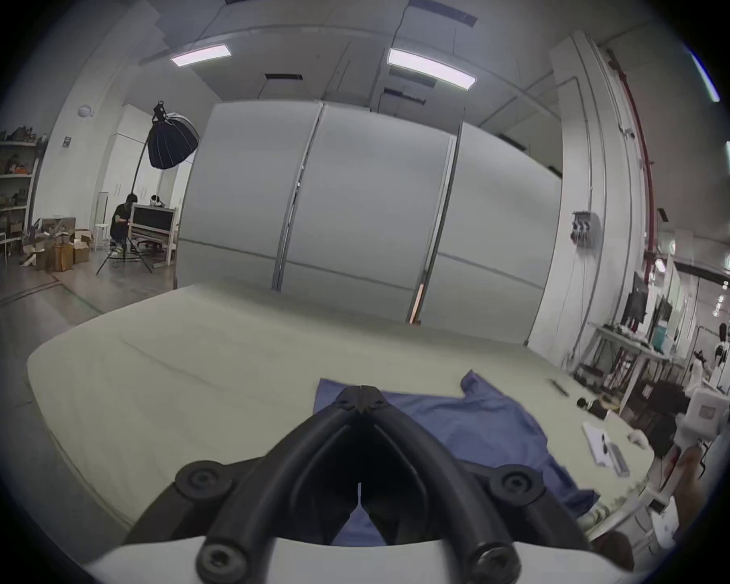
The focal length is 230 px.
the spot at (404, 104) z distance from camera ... 5.37 m
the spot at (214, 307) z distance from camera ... 0.74 m
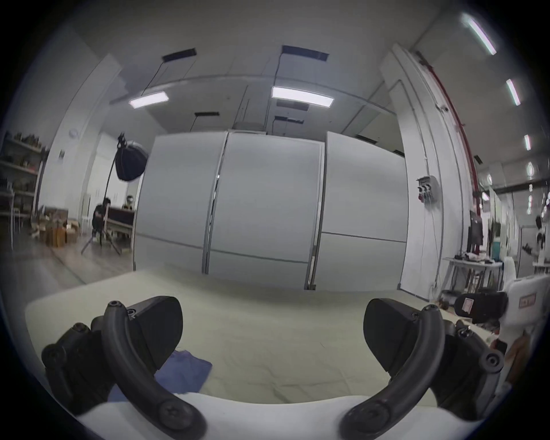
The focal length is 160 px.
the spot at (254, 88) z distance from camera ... 4.43 m
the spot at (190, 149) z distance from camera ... 1.49 m
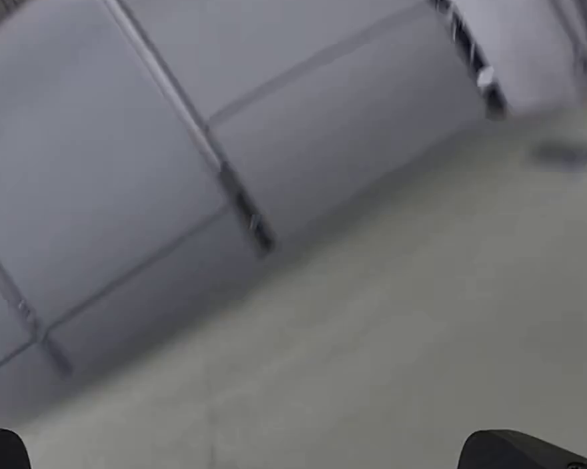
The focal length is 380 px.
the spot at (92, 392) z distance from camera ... 0.76 m
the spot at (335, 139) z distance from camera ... 1.49 m
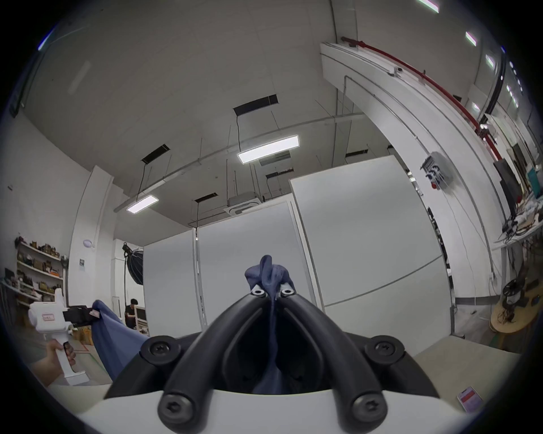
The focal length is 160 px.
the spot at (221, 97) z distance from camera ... 3.31 m
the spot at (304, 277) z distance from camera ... 1.15 m
